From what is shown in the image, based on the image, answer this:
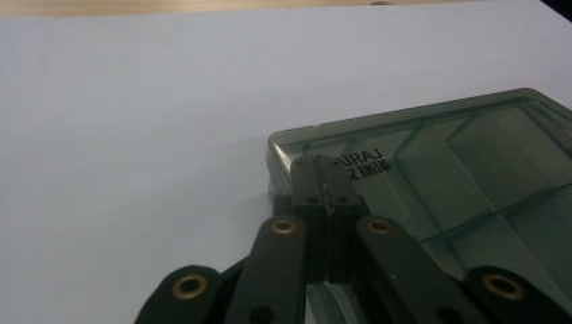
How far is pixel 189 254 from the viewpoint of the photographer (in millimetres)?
148

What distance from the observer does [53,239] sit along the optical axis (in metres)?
0.141

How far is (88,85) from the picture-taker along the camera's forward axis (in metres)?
0.198

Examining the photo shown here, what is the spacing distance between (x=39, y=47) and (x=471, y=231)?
0.308m

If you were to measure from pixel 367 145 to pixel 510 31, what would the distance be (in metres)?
0.342

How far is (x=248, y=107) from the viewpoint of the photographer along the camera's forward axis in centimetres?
21.2

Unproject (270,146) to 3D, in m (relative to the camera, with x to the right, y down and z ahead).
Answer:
(-0.007, -0.007, 0.137)

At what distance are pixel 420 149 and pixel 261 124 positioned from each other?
4.12 inches

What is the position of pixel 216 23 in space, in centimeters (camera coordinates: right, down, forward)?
(-6.3, -12.4, 26.1)

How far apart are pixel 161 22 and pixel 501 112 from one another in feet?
0.894

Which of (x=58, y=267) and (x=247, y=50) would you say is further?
(x=247, y=50)

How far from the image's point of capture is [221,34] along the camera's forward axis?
0.254m

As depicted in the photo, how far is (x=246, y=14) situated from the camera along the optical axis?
0.913ft

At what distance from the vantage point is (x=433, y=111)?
0.582 feet

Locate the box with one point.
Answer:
[466,168]

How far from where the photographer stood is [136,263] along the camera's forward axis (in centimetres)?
14.2

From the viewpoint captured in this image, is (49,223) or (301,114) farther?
(301,114)

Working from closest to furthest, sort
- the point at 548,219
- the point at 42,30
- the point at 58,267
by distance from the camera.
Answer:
1. the point at 58,267
2. the point at 548,219
3. the point at 42,30
